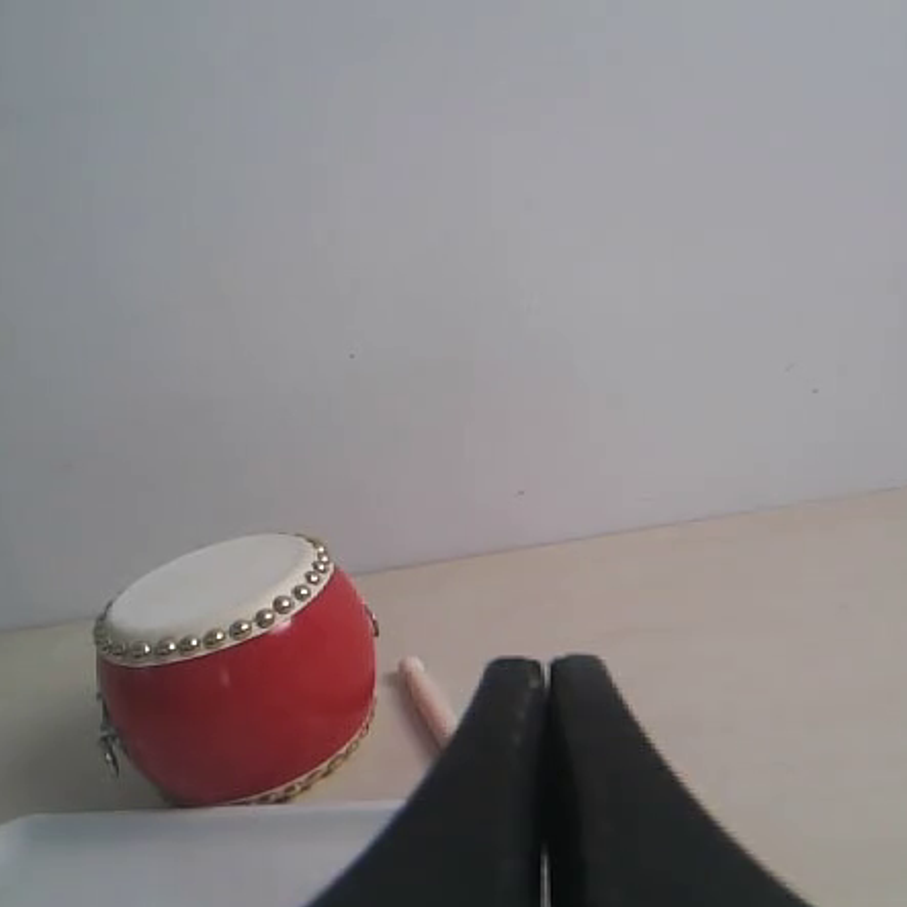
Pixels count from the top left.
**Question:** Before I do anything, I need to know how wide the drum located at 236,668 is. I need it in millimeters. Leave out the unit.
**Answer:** 142

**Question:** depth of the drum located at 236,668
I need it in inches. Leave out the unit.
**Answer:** 19.4

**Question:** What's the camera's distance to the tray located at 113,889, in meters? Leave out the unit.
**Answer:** 0.478

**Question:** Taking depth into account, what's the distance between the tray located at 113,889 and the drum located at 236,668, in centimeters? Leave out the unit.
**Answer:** 11.4

